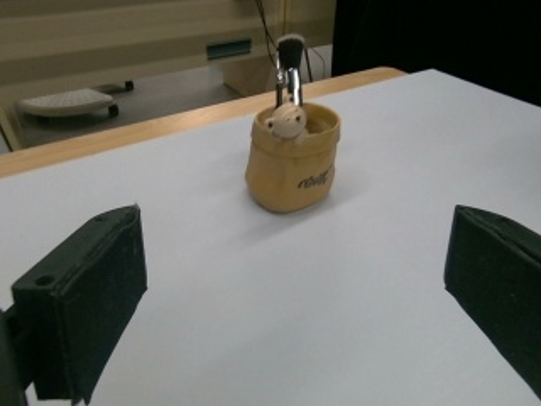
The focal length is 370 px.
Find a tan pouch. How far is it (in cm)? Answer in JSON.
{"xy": [289, 164], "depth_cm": 30.6}
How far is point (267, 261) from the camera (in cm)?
29.3
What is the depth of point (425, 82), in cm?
61.7
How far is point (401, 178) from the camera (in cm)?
38.9
